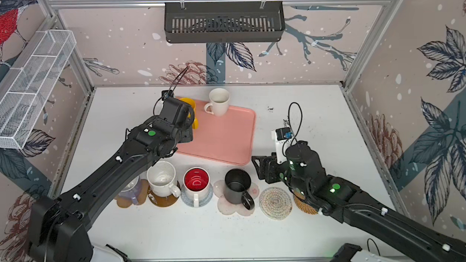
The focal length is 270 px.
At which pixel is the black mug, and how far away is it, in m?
(237, 182), 0.914 m
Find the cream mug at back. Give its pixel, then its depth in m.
(218, 105), 1.063 m
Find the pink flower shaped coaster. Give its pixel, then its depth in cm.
(227, 208), 87.6 cm
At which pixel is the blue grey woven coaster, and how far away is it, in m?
(188, 202), 0.885 m
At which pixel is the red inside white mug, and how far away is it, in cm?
(196, 181), 91.1 cm
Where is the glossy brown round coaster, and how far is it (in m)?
(159, 201), 0.885 m
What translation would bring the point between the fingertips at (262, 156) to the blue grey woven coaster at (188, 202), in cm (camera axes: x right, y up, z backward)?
-22.6, -16.3, -7.1
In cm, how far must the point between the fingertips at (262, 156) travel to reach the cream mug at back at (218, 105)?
31.6
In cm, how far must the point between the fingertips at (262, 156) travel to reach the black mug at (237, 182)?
16.0
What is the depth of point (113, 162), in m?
0.513
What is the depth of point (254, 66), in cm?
121.6
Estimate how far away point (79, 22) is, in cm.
102.6
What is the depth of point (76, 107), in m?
1.187
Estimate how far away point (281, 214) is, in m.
0.862
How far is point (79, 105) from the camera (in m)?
1.218
